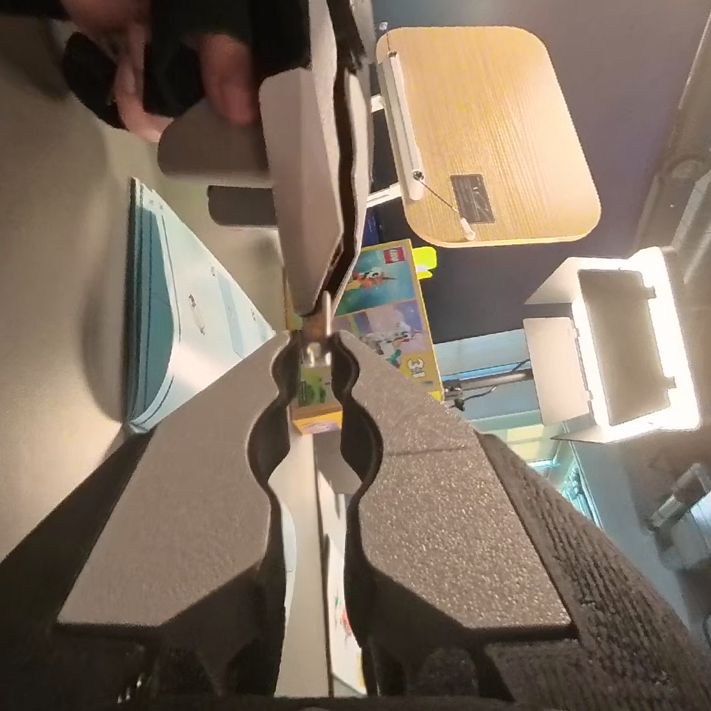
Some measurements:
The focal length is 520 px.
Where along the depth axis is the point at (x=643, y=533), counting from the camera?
483.1 cm
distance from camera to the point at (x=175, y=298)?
22.7 cm
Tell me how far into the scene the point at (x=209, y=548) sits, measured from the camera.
7.1 cm
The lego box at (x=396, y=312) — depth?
52.6 cm
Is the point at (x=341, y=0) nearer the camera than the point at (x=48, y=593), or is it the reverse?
the point at (x=48, y=593)
